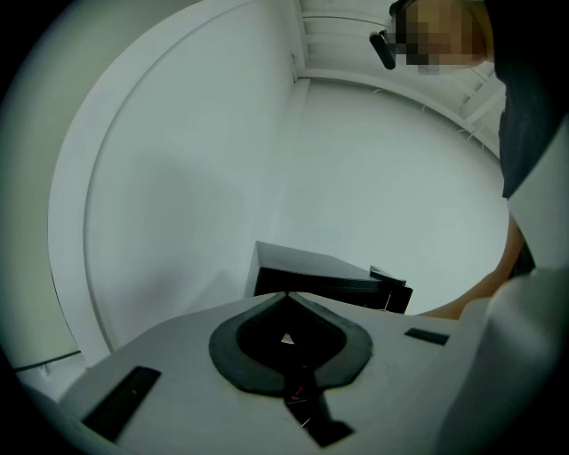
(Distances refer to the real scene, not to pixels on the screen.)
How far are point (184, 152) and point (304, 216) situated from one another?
0.807m

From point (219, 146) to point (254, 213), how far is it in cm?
52.5

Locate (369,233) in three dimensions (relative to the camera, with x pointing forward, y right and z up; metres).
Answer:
(0.891, 0.618, -0.046)

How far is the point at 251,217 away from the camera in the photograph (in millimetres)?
910

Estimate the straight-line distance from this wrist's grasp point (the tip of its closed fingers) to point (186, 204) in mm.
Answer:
495

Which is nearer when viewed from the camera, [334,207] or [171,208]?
[171,208]

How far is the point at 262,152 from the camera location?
0.856 metres

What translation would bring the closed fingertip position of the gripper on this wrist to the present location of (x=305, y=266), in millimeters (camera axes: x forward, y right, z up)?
(184, 38, -35)

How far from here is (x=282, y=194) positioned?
1.013 m

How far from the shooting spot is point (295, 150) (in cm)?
101.5

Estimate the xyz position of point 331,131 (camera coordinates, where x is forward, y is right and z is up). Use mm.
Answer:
(973, 394, 824)

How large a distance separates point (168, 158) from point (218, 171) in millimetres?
232

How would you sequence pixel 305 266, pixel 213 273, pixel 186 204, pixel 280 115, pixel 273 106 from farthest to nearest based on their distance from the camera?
pixel 280 115 > pixel 273 106 > pixel 213 273 > pixel 186 204 > pixel 305 266

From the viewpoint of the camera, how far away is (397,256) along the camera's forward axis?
838 millimetres

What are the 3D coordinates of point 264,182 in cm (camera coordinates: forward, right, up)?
(99.1, -15.8, 34.0)

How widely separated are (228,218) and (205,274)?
11.88 inches

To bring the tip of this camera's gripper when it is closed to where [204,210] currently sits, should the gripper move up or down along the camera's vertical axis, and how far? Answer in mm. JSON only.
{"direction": "up", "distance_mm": 123}

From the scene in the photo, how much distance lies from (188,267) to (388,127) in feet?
5.802

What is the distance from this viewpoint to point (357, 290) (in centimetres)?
27.5

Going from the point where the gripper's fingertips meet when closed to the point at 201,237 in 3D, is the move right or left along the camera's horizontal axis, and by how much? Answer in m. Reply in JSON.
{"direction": "left", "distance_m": 0.364}

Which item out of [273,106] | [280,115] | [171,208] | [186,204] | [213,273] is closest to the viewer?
[171,208]

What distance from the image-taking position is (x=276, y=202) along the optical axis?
985mm

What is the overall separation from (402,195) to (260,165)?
1111 millimetres

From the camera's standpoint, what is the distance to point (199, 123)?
36.5 cm

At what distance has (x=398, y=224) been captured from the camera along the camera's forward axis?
2.782 feet

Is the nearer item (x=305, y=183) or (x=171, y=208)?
(x=171, y=208)
